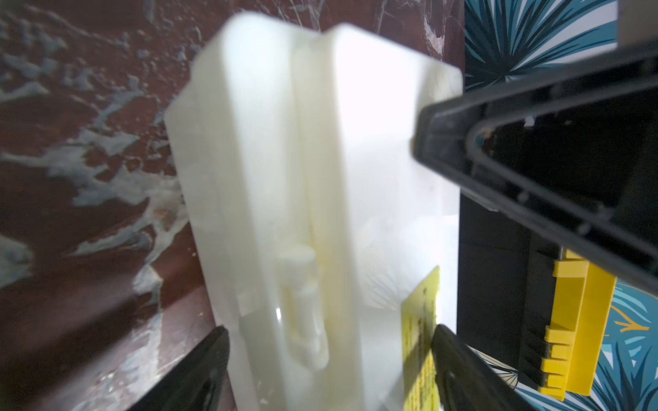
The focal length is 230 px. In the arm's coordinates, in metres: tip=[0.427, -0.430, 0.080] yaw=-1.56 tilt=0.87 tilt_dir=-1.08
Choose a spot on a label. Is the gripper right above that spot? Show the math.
Label: pixel (419, 306)
Going straight down, the gripper lands at: (328, 335)
Offset right in the image ≈ 0.012 m
Offset up in the image ≈ 0.019 m
Image right, in the arm's axes = (cos(yaw), sin(yaw)) = (cos(-1.56), sin(-1.56)) = (0.011, -1.000)
Image up, in the arm's axes = (-sin(yaw), cos(yaw)) = (1.000, 0.011)
Move = offset right × image right + offset up × image up = 0.012 × (0.011, -1.000) + 0.019 × (1.000, 0.011) = (0.019, -0.012) m
Target = tip + move = (0.427, -0.430) + (0.019, -0.012) = (0.446, -0.442) m
Length of the move = √(0.019² + (-0.012)²) = 0.022 m
Lined up (within 0.02 m)? 0.022 ≥ 0.02, so no
